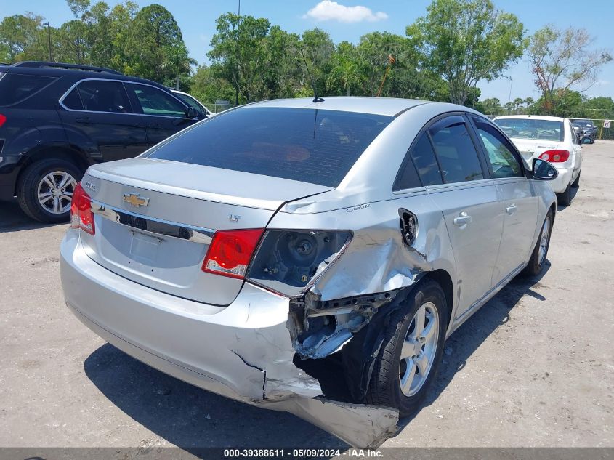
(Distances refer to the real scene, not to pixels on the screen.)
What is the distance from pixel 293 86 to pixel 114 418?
165 ft

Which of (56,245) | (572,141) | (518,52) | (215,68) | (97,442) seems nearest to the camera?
(97,442)

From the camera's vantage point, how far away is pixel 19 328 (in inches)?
146

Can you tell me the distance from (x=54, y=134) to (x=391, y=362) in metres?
5.55

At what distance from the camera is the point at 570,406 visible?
10.1 feet

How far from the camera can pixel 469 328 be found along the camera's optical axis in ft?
13.5

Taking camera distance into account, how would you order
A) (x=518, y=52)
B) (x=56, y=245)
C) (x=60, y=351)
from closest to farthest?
(x=60, y=351) < (x=56, y=245) < (x=518, y=52)

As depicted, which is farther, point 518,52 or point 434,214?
point 518,52

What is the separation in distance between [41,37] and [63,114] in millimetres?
80319

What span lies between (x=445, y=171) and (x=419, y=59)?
143 feet

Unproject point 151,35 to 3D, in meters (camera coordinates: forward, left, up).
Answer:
(64.81, 19.68, 24.55)

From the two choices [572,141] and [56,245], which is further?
[572,141]

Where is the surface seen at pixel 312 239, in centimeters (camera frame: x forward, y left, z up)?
(225, -2, -4)

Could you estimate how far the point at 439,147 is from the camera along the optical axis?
325 centimetres

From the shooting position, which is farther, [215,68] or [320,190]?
[215,68]

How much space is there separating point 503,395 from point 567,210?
729 centimetres

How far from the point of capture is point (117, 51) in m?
61.7

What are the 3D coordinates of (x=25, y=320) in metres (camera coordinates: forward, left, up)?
(3.81, 2.10, -0.68)

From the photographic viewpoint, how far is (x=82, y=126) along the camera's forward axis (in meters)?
6.65

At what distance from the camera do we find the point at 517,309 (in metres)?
4.57

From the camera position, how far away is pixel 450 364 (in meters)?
3.52

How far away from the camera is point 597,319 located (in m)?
4.43

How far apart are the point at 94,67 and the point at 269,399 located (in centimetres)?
705
